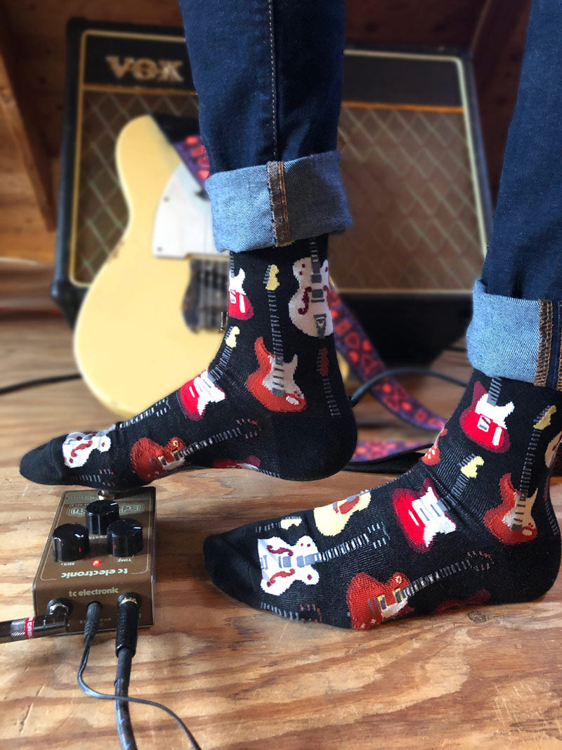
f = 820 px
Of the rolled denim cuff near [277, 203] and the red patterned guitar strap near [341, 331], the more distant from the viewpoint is the red patterned guitar strap.
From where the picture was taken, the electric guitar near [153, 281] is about 1.13 metres away.
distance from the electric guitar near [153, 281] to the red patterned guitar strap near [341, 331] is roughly 0.27 metres
